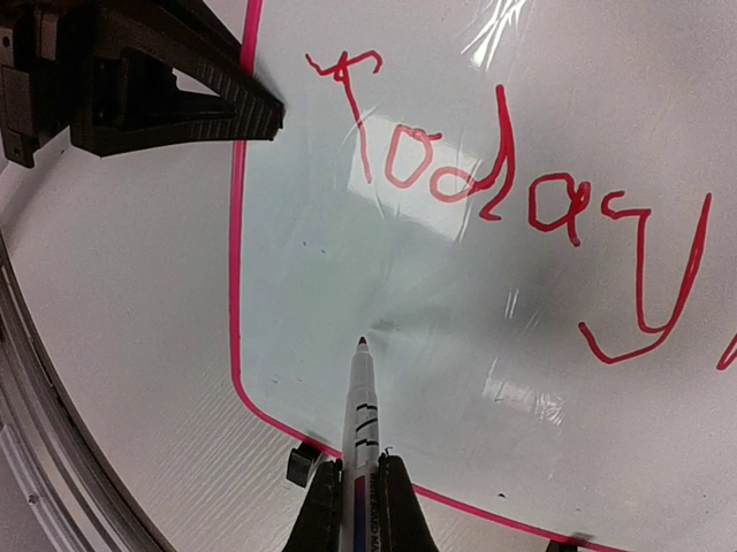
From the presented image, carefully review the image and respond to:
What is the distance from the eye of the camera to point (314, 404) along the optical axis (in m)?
0.199

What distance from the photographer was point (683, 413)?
119mm

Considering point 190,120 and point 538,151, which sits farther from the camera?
point 190,120

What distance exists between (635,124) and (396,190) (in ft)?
0.274

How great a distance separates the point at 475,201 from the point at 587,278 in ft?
0.155

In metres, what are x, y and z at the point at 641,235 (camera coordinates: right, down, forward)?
(0.091, -0.013, 0.106)

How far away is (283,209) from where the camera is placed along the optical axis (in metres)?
0.158

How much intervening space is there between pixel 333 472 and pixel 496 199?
0.312ft

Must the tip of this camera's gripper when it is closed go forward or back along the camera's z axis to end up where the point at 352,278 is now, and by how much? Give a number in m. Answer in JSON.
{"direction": "forward", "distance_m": 0.064}

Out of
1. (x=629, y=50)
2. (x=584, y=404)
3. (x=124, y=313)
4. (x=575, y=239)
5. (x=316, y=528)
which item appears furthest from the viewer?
(x=124, y=313)

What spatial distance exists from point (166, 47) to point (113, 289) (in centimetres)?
26.3

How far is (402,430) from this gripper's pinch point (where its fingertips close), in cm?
9.4

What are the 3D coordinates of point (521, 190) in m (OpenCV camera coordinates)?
(0.051, -0.027, 0.118)

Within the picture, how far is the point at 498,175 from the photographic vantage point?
12.0 cm

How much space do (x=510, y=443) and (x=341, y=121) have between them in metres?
0.153

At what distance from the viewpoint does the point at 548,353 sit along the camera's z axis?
13.6 cm

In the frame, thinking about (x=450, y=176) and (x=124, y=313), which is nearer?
(x=450, y=176)

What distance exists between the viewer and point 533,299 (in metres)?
0.131

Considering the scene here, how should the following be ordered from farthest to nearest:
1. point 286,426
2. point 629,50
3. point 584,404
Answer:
point 286,426 > point 584,404 > point 629,50

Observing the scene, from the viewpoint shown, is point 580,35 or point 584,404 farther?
point 584,404

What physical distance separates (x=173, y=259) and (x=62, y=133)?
0.312m

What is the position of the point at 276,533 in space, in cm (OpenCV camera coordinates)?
(-5.6, 17.4, 22.3)

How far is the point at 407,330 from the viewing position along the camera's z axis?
0.157 metres

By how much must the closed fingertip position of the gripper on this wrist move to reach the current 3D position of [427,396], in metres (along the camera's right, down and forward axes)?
(0.030, 0.002, 0.073)

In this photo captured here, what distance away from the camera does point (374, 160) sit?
13.4 centimetres

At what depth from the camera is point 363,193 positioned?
0.463 feet

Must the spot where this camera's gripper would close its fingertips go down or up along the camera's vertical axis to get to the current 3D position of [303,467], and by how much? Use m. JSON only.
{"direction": "down", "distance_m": 0.058}
